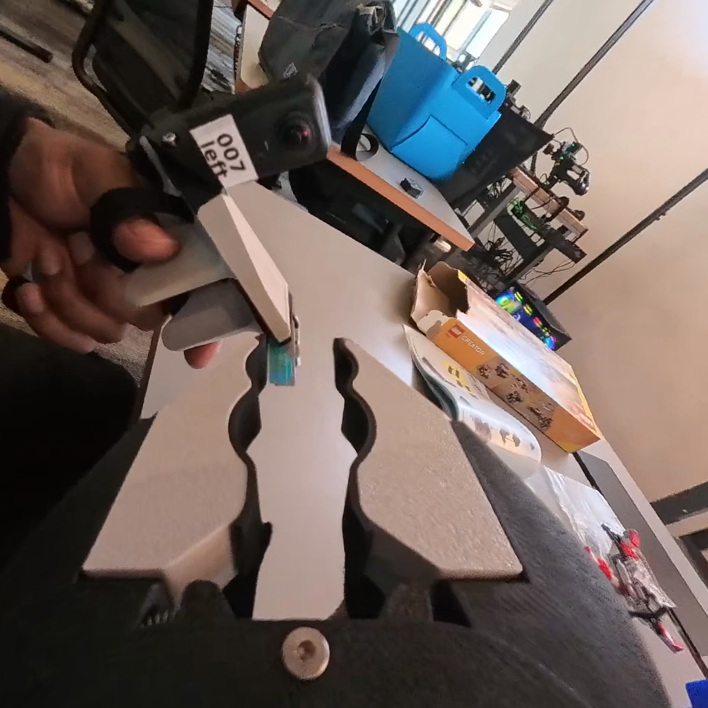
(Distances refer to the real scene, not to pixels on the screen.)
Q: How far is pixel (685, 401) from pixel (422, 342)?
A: 267.0 centimeters
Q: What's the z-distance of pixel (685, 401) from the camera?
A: 252.0 centimeters
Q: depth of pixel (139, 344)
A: 108.4 centimeters
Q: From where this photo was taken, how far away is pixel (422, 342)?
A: 53.7 centimeters
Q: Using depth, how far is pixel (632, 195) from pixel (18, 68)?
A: 379.4 centimeters
